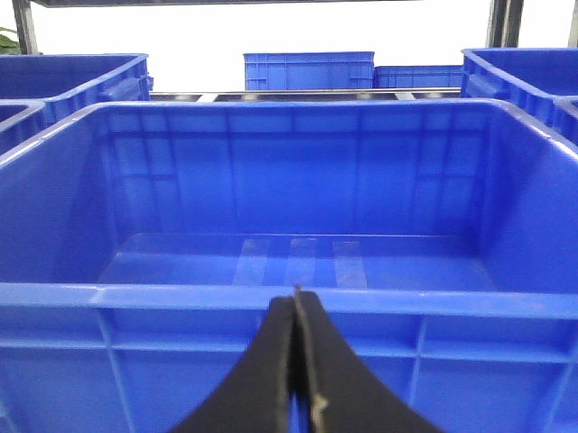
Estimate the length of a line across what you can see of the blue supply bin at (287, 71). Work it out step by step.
Real size ≈ 40.9 cm
Edge pixels: (246, 72), (372, 69)
Size in the image = √((372 - 246)² + (72 - 69)²) = 126 px
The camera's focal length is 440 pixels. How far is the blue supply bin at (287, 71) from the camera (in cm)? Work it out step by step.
Depth = focal length · real size / size in the image = 440 · 40.9 / 126 = 142.8 cm
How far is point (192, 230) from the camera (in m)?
0.532
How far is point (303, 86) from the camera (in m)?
1.459
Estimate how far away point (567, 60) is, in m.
0.730
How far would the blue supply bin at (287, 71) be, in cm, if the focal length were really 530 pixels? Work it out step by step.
Depth = focal length · real size / size in the image = 530 · 40.9 / 126 = 172.0 cm
